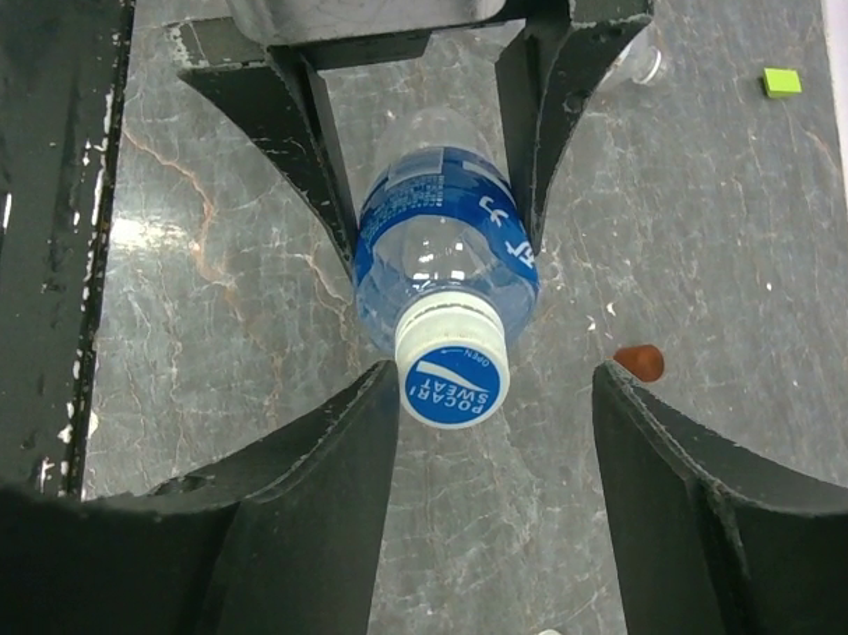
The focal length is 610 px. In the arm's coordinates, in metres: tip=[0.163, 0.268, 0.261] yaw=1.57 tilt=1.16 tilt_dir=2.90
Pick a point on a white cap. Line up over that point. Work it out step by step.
White cap: pixel (451, 338)
Spot straight below the gripper: (485, 371)
Gap right in the image ≈ -0.009 m
Gap up in the image ≈ 0.008 m
Image right, in the arm's axes = (cos(yaw), sin(yaw)) = (cos(1.57), sin(1.57)) = (0.001, 1.000)
Image up, in the arm's axes = (-sin(yaw), cos(yaw)) = (-1.000, 0.001)
Move = gap right × image right + gap up × image up = -0.009 × (0.001, 1.000) + 0.008 × (-1.000, 0.001) = (-0.008, -0.009) m
Goal = tip + move = (0.163, 0.268) + (-0.008, -0.009) = (0.155, 0.259) m
Length of the move = √((-0.008)² + (-0.009)²) = 0.012 m
Lined up before moving (within 0.02 m)? 0.012 < 0.02, so yes
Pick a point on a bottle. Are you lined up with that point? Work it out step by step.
Bottle: pixel (447, 282)
Spot straight below the gripper: (485, 371)
Gap right in the image ≈ 0.000 m
Gap up in the image ≈ 0.028 m
Image right, in the arm's axes = (cos(yaw), sin(yaw)) = (cos(1.57), sin(1.57)) = (0.001, 1.000)
Image up, in the arm's axes = (-sin(yaw), cos(yaw)) = (-1.000, 0.001)
Move = gap right × image right + gap up × image up = 0.000 × (0.001, 1.000) + 0.028 × (-1.000, 0.001) = (-0.028, 0.000) m
Goal = tip + move = (0.163, 0.268) + (-0.028, 0.000) = (0.135, 0.268) m
Length of the move = √((-0.028)² + 0.000²) = 0.028 m
Lined up (within 0.02 m)? 0.028 ≥ 0.02, so no
